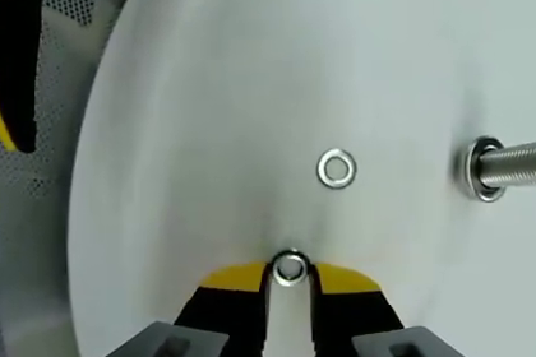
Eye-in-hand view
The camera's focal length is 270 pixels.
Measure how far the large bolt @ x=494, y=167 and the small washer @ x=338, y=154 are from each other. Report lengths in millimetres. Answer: About 81 mm.
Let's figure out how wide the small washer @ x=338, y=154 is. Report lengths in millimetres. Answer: About 19 mm.
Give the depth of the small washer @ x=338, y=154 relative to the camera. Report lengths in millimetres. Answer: About 131 mm.
